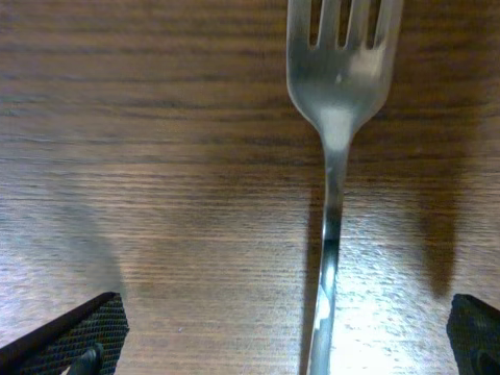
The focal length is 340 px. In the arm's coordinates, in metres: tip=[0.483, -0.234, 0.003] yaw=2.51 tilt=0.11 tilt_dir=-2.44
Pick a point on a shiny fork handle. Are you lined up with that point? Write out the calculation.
Shiny fork handle: pixel (335, 155)
Going straight down, the gripper lands at: (282, 295)
Error right in the picture ≈ 0.013 m
Error up in the picture ≈ 0.044 m
Picture right, in the arm's axes = (cos(yaw), sin(yaw)) = (cos(2.51), sin(2.51)) = (-0.807, 0.590)
Picture up, in the arm's axes = (-sin(yaw), cos(yaw)) = (-0.590, -0.807)
Move = error right × picture right + error up × picture up = 0.013 × (-0.807, 0.590) + 0.044 × (-0.590, -0.807) = (-0.036, -0.028) m
Goal = tip + move = (0.483, -0.234) + (-0.036, -0.028) = (0.447, -0.262) m
Distance to move = √((-0.036)² + (-0.028)²) = 0.046 m
Lined up (within 0.02 m)? 0.046 ≥ 0.02, so no
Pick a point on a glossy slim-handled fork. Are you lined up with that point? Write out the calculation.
Glossy slim-handled fork: pixel (339, 76)
Going straight down, the gripper lands at: (282, 295)
Error right in the picture ≈ 0.013 m
Error up in the picture ≈ 0.062 m
Picture right, in the arm's axes = (cos(yaw), sin(yaw)) = (cos(2.51), sin(2.51)) = (-0.807, 0.590)
Picture up, in the arm's axes = (-sin(yaw), cos(yaw)) = (-0.590, -0.807)
Move = error right × picture right + error up × picture up = 0.013 × (-0.807, 0.590) + 0.062 × (-0.590, -0.807) = (-0.047, -0.042) m
Goal = tip + move = (0.483, -0.234) + (-0.047, -0.042) = (0.436, -0.276) m
Distance to move = √((-0.047)² + (-0.042)²) = 0.063 m
Lined up (within 0.02 m)? 0.063 ≥ 0.02, so no
